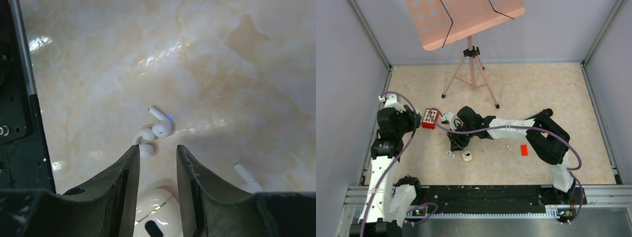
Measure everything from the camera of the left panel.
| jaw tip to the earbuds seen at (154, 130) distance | 0.053 m |
